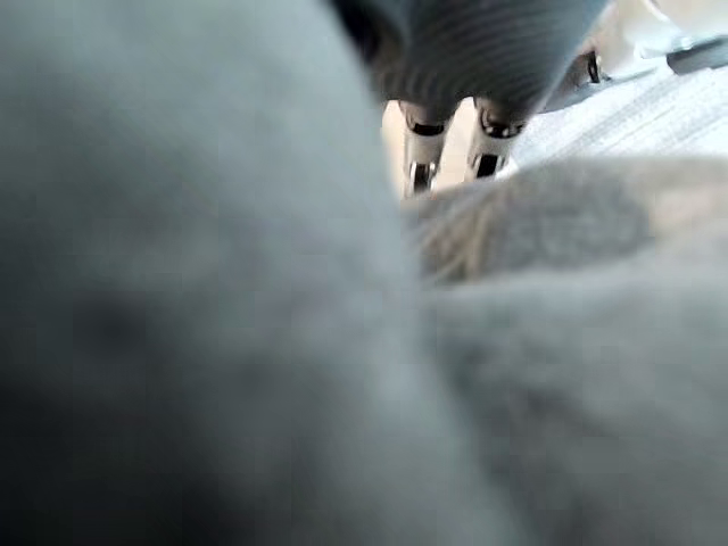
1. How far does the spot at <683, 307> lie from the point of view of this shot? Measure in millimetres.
45
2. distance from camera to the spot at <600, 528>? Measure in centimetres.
3.9
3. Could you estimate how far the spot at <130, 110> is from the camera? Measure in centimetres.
4.6
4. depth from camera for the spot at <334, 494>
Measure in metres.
0.044
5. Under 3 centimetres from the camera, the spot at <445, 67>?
No
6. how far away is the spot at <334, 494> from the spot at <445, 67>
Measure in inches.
2.5
